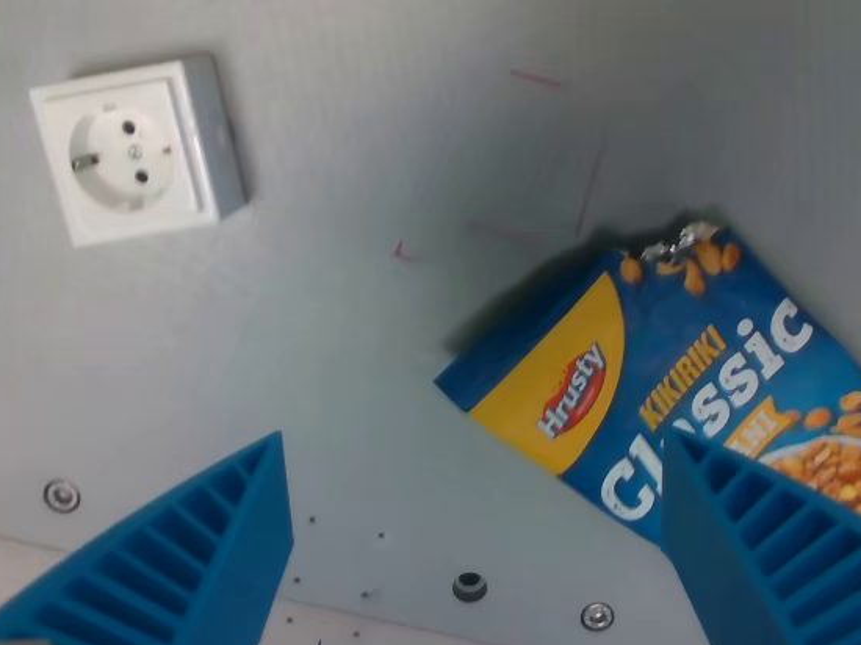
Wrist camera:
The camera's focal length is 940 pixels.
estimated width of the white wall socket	7 centimetres
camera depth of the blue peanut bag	41 centimetres
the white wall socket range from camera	38 centimetres
